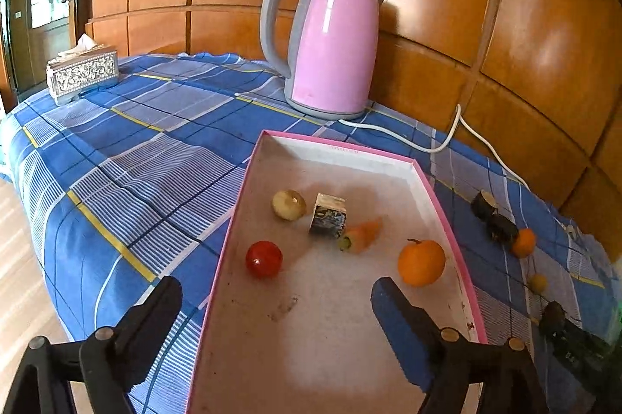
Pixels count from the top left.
<question>In the wrist camera image, does the blue checked cloth @ (126, 178) need to be moved right or left to be at the carrot?</question>
<answer>Right.</answer>
<question>in the photo, does the red fruit @ (265, 257) have to go down or up to get to the blue checked cloth @ (126, 178)?</question>
<answer>Up.</answer>
<question>With respect to the carrot, is the tissue box @ (74, 73) on the right or the left as seen in the photo?</question>
<answer>Left.</answer>
<question>right or left: where does the red fruit @ (265, 257) have to go to get to the tissue box @ (74, 73)?</question>
<answer>Left.</answer>
<question>Tell me whether the tissue box @ (74, 73) has to head closer to the camera or farther from the camera to reach the red fruit @ (265, 257).</question>
<answer>Closer.</answer>
<question>Along the camera's depth axis, is the carrot farther or closer than the tissue box @ (74, 73)?</question>
<answer>Closer.</answer>
<question>Okay, so there's the blue checked cloth @ (126, 178). Is the tissue box @ (74, 73) farther from the camera than that, or closer?</question>
<answer>Farther.</answer>
<question>Is the 1 cm finger gap too small to fit the red fruit @ (265, 257)?</question>
<answer>Yes.</answer>
